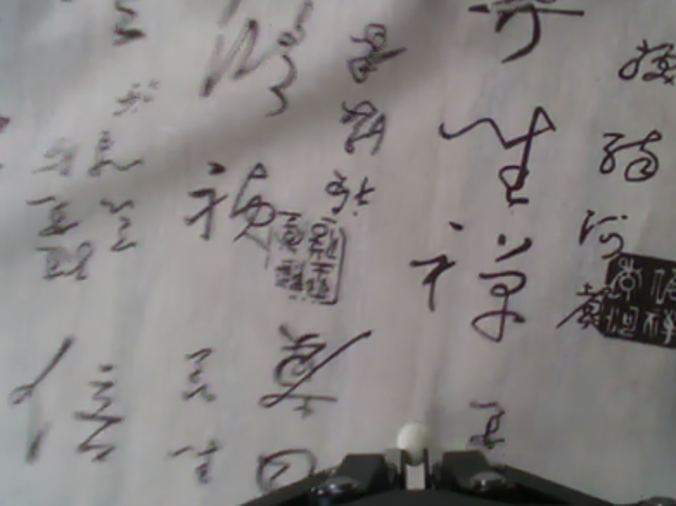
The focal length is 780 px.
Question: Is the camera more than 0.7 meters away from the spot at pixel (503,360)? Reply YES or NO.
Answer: NO.

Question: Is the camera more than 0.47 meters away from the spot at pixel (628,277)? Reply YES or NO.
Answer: NO.

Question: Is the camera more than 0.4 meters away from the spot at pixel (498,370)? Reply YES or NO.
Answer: NO.

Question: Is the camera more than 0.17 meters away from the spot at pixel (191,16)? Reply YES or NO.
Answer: YES.

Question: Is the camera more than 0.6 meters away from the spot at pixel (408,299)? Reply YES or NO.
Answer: NO.

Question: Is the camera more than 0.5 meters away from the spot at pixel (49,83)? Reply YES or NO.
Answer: NO.

